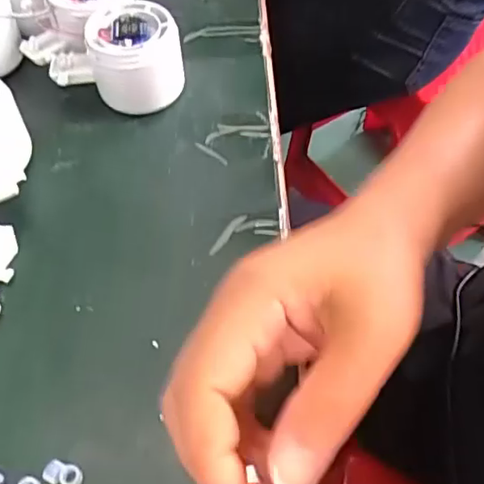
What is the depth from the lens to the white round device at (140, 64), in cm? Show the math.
Edge pixels: (135, 0), (135, 116)
Physical span across the view ≈ 7.6 cm
Apparent span = 116 − 0 = 116 px
Focal length ≈ 560 px
Distance = focal length × physical span ÷ apparent span = 560 × 7.6 ÷ 116 = 36.7 cm
